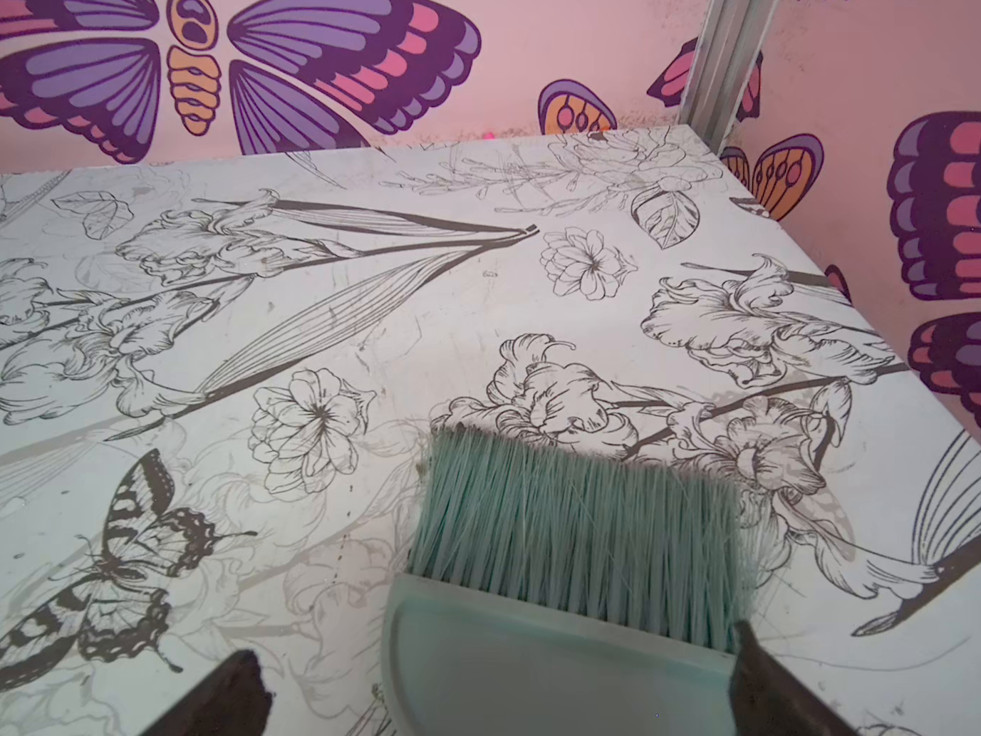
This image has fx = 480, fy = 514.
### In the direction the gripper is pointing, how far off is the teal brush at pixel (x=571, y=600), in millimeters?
57

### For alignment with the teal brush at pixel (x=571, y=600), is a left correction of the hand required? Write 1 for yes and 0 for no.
0

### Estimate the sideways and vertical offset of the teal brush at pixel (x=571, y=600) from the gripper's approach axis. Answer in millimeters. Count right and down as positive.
[25, 42]

